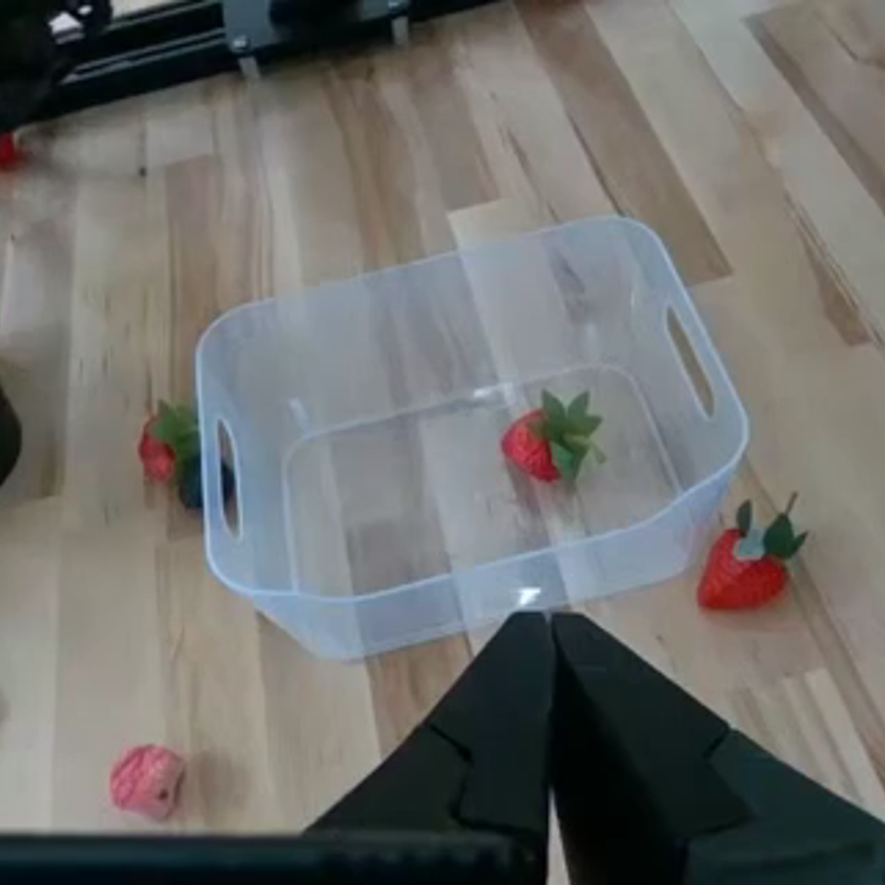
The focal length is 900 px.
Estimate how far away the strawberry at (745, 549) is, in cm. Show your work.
Physical span ≈ 2.7 cm
Edge pixels: (718, 538), (785, 565)
Span in pixels = √((785 − 718)² + (565 − 538)²) = 72 px
Depth = focal length × physical span ÷ span in pixels = 900 × 2.7 ÷ 72 = 33.8 cm
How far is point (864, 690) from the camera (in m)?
0.33
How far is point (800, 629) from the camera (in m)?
0.35
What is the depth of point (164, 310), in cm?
49.0
